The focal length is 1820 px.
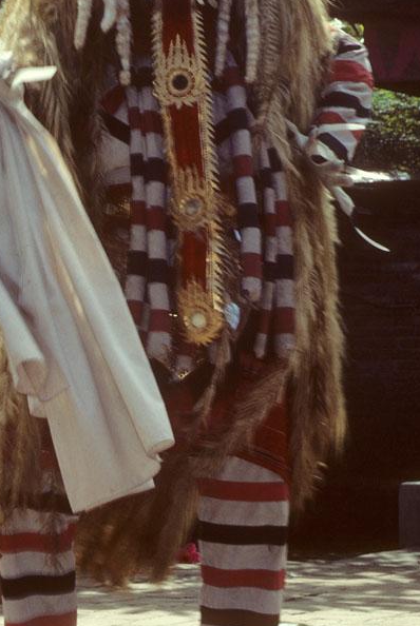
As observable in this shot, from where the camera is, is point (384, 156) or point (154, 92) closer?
point (154, 92)

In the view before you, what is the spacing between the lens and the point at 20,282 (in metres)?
3.49

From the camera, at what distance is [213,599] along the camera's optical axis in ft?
12.7

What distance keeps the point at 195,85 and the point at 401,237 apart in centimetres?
998

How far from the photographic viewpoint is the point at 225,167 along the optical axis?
389 centimetres

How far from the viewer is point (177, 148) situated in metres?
3.81

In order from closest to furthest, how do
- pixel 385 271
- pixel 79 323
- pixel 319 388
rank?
pixel 79 323 < pixel 319 388 < pixel 385 271

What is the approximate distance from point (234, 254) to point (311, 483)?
25.3 inches

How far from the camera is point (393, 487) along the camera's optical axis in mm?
12757

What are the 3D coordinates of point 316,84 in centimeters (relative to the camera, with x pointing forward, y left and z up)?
(408, -24, 51)

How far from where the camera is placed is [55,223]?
3524 millimetres

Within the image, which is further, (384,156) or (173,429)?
(384,156)

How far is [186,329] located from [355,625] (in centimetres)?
228

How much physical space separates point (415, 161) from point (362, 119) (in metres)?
19.0

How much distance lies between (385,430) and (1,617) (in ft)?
26.4

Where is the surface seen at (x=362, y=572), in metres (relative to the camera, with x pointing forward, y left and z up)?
(7.14, -0.60, -1.02)

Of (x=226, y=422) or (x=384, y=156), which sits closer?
(x=226, y=422)

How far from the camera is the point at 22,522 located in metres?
3.84

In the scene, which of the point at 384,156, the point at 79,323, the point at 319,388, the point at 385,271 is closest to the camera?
the point at 79,323

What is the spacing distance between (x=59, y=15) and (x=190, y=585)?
346cm

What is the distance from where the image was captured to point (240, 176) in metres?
3.82

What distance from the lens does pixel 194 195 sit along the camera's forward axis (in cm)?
378

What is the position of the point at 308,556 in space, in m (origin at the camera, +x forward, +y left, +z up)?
(9.48, -0.51, -1.27)
